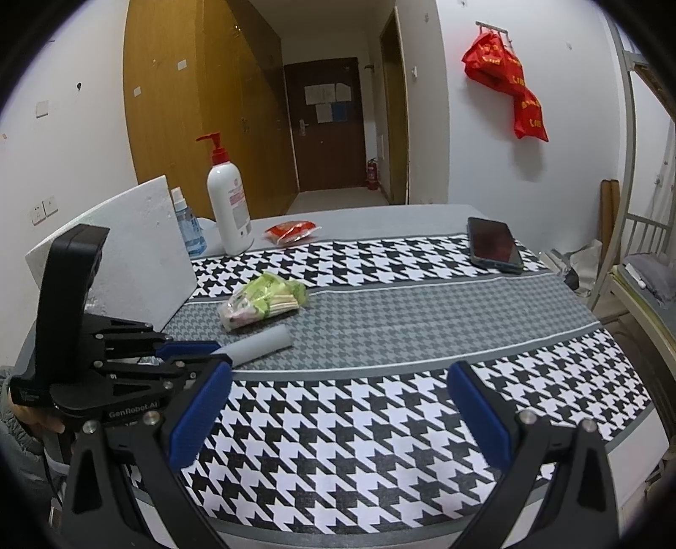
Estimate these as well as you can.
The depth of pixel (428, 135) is 1296 millimeters.
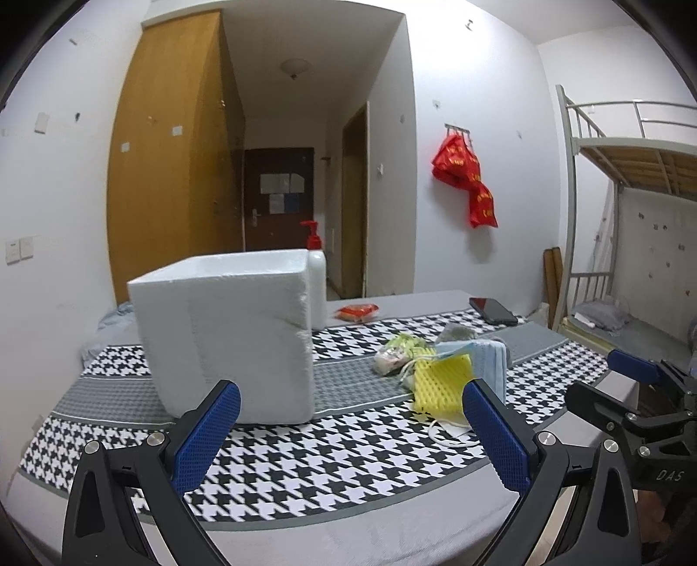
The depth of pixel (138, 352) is 377 millimeters.
